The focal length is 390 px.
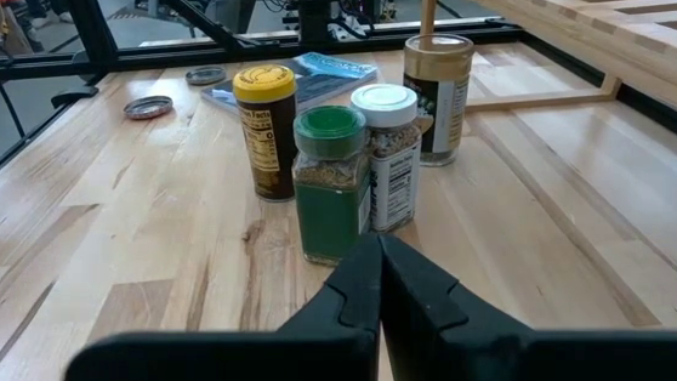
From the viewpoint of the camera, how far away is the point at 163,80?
611mm

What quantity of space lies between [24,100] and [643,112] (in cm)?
90.8

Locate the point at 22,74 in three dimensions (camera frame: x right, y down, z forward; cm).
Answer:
(-52.8, -19.4, 65.8)

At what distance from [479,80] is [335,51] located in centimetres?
25.6

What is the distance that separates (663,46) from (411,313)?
14.2cm

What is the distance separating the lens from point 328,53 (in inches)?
26.91

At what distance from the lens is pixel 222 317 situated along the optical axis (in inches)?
10.00

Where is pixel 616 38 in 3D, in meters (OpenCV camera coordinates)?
(0.113, -0.062, 0.158)

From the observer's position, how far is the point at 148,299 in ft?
0.88

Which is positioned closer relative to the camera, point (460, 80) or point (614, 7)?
point (614, 7)

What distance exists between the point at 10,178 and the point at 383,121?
1.293 feet

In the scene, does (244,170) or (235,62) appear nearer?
(244,170)

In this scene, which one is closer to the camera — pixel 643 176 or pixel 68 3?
pixel 643 176

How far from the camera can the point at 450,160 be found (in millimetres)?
385

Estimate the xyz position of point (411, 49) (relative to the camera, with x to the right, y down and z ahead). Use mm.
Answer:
(63, -121, 337)

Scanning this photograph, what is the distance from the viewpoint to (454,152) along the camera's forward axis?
1.261ft

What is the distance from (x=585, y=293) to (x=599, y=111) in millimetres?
303

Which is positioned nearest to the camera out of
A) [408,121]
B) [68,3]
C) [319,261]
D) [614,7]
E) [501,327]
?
[501,327]

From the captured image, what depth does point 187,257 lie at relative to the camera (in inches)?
11.76

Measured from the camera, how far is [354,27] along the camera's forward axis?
2.243ft

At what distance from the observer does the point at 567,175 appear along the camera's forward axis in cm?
36.2

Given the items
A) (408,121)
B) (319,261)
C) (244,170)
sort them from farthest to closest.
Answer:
(244,170) > (319,261) > (408,121)

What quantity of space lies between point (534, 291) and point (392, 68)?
17.23 inches
